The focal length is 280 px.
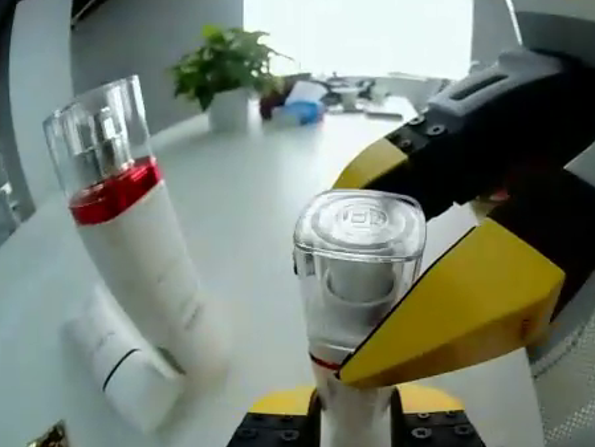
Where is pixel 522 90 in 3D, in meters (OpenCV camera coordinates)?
(0.069, -0.048, 0.062)

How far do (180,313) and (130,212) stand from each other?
0.05m

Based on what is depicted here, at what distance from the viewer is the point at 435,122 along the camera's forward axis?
78mm

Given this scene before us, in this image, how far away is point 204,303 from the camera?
14.5cm

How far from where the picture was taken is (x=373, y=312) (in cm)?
6.2

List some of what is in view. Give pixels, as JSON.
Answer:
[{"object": "clear-capped bottle", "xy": [354, 324]}]

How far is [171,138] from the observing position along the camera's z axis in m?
0.92

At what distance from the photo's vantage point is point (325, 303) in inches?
2.45

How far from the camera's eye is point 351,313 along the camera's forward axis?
60mm

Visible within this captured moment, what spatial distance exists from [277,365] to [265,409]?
0.08 m

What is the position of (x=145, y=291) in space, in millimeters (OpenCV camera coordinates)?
(-67, 26, 106)

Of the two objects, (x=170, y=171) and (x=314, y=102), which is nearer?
(x=170, y=171)

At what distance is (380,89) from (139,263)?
139.2cm

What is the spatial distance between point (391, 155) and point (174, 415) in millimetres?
177

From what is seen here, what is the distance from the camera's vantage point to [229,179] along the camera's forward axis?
0.44 meters

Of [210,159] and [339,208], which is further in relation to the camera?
[210,159]

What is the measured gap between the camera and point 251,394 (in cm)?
14.2

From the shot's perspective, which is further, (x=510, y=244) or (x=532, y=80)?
(x=532, y=80)
